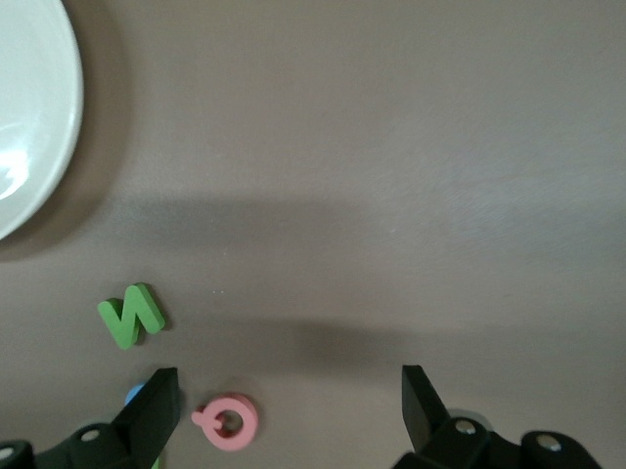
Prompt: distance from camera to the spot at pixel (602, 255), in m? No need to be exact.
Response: 0.21 m

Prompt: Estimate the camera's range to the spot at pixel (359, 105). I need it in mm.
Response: 214 mm

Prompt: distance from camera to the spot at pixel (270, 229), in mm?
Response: 222 mm

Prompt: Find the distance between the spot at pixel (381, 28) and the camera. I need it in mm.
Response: 211 mm

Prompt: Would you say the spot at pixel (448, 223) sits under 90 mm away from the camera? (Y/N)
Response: N

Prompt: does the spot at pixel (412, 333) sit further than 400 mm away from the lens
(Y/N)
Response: N

